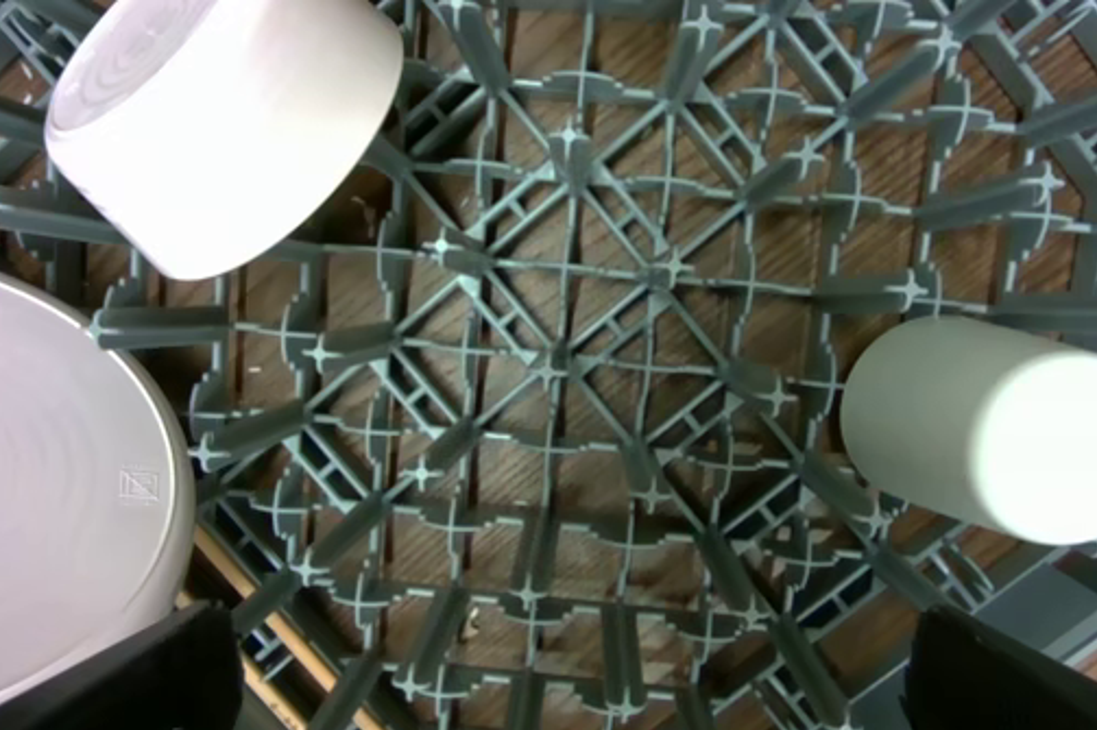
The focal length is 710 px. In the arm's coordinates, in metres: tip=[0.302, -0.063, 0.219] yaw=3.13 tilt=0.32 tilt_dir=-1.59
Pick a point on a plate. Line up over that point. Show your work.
Plate: at (1, 502)
Spot straight below the gripper: (573, 413)
Gap right in the picture ≈ -0.182 m
Gap up in the picture ≈ -0.016 m
Picture right, in the arm's axes = (cos(yaw), sin(yaw)) = (cos(3.13), sin(3.13)) = (-1.000, 0.012)
Picture up, in the arm's axes = (-sin(yaw), cos(yaw)) = (-0.012, -1.000)
Move = gap right × picture right + gap up × picture up = -0.182 × (-1.000, 0.012) + (-0.016) × (-0.012, -1.000) = (0.182, 0.014) m
New position = tip + move = (0.302, -0.063) + (0.182, 0.014) = (0.484, -0.049) m
Length of the move = √(0.182² + 0.014²) = 0.183 m
Lined up before the move (within 0.02 m)? 0.183 ≥ 0.02, so no
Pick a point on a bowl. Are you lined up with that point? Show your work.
Bowl: at (219, 120)
Spot straight below the gripper: (573, 413)
Gap right in the picture ≈ -0.099 m
Gap up in the picture ≈ 0.097 m
Picture right, in the arm's axes = (cos(yaw), sin(yaw)) = (cos(3.13), sin(3.13)) = (-1.000, 0.012)
Picture up, in the arm's axes = (-sin(yaw), cos(yaw)) = (-0.012, -1.000)
Move = gap right × picture right + gap up × picture up = -0.099 × (-1.000, 0.012) + 0.097 × (-0.012, -1.000) = (0.098, -0.098) m
New position = tip + move = (0.302, -0.063) + (0.098, -0.098) = (0.400, -0.161) m
Length of the move = √(0.098² + (-0.098)²) = 0.139 m
Lined up (within 0.02 m)? 0.139 ≥ 0.02, so no
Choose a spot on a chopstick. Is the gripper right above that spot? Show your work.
Chopstick: at (319, 667)
Spot straight below the gripper: (573, 413)
Gap right in the picture ≈ -0.112 m
Gap up in the picture ≈ -0.111 m
Picture right, in the arm's axes = (cos(yaw), sin(yaw)) = (cos(3.13), sin(3.13)) = (-1.000, 0.012)
Picture up, in the arm's axes = (-sin(yaw), cos(yaw)) = (-0.012, -1.000)
Move = gap right × picture right + gap up × picture up = -0.112 × (-1.000, 0.012) + (-0.111) × (-0.012, -1.000) = (0.113, 0.110) m
New position = tip + move = (0.302, -0.063) + (0.113, 0.110) = (0.415, 0.047) m
Length of the move = √(0.113² + 0.110²) = 0.158 m
Lined up (within 0.02 m)? 0.158 ≥ 0.02, so no
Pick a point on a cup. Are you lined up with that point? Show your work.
Cup: at (1004, 426)
Spot straight below the gripper: (573, 413)
Gap right in the picture ≈ 0.126 m
Gap up in the picture ≈ 0.011 m
Picture right, in the arm's axes = (cos(yaw), sin(yaw)) = (cos(3.13), sin(3.13)) = (-1.000, 0.012)
Picture up, in the arm's axes = (-sin(yaw), cos(yaw)) = (-0.012, -1.000)
Move = gap right × picture right + gap up × picture up = 0.126 × (-1.000, 0.012) + 0.011 × (-0.012, -1.000) = (-0.126, -0.009) m
New position = tip + move = (0.302, -0.063) + (-0.126, -0.009) = (0.176, -0.072) m
Length of the move = √((-0.126)² + (-0.009)²) = 0.126 m
Lined up (within 0.02 m)? 0.126 ≥ 0.02, so no
